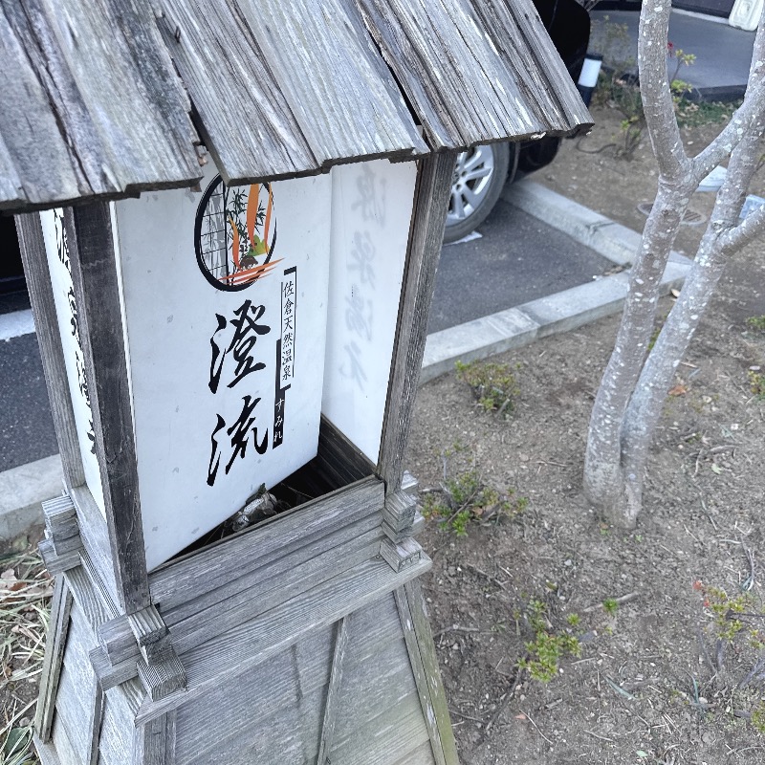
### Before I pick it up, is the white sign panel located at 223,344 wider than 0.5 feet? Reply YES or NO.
YES

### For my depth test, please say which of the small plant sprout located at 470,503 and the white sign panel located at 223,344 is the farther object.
small plant sprout

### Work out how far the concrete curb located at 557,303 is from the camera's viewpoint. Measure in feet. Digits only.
10.7

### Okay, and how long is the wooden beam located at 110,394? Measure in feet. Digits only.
1.7

